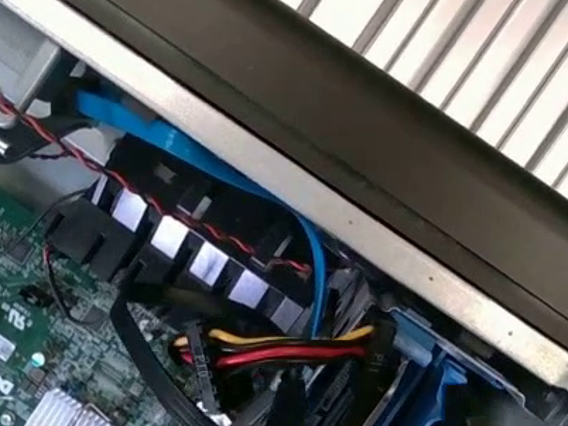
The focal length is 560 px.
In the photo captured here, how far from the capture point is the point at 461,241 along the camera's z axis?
0.155m

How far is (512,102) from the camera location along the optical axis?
1.075 feet

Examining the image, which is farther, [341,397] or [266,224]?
[266,224]

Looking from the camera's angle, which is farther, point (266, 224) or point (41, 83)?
point (266, 224)

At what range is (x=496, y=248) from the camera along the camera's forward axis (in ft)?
0.504

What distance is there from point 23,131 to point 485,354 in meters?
0.165

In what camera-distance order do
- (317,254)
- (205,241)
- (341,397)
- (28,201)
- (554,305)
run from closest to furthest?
(554,305) < (341,397) < (317,254) < (205,241) < (28,201)

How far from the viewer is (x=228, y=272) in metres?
0.240

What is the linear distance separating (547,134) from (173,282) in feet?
0.768

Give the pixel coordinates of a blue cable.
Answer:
[206,168]

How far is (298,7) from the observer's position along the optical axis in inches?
13.48

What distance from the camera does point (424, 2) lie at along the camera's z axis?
1.101 feet

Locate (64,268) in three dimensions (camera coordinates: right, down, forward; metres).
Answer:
(-0.127, 0.033, 0.333)

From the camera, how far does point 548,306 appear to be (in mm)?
152

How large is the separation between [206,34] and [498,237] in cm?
10.2

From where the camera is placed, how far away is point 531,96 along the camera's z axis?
12.87 inches

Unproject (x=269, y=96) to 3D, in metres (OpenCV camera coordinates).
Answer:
(-0.004, -0.033, 0.162)

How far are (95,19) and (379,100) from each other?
8.7cm
